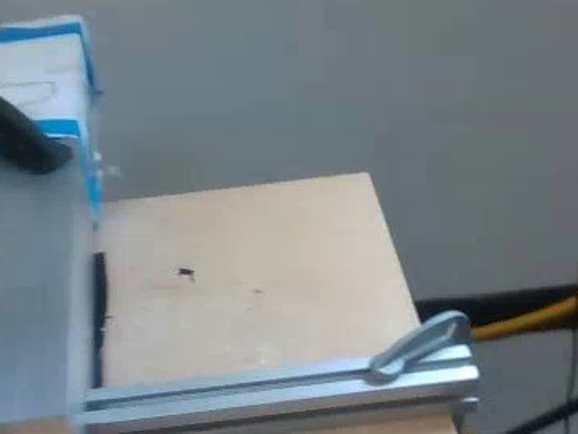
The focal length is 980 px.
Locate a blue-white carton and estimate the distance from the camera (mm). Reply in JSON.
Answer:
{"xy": [48, 76], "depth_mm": 785}

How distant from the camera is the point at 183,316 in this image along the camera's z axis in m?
0.686

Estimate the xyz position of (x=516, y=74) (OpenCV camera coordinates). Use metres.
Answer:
(0.310, -0.195, 1.373)

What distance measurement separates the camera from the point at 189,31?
125.9cm

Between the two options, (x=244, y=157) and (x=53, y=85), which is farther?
(x=244, y=157)

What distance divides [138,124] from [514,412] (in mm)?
772

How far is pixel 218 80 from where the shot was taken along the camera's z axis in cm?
130.9

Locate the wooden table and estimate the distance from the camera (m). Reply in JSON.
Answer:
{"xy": [253, 268], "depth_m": 0.725}

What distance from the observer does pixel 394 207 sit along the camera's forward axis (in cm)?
148.2

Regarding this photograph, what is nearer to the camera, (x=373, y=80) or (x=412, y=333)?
(x=412, y=333)

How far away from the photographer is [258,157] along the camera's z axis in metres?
1.392

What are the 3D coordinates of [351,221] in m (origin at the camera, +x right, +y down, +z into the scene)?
(0.049, 0.004, 0.766)

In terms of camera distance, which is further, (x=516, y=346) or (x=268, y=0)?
(x=516, y=346)

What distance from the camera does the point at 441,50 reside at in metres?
1.333

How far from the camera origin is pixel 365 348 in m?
0.654

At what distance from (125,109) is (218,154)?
14.8cm

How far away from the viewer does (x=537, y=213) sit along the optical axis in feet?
5.019

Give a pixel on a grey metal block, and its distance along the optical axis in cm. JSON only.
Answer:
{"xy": [13, 314], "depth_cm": 58.1}

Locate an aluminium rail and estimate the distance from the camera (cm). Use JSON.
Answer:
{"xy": [268, 394], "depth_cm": 59.3}

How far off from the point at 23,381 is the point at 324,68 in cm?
85.9

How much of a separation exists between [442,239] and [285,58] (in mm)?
413
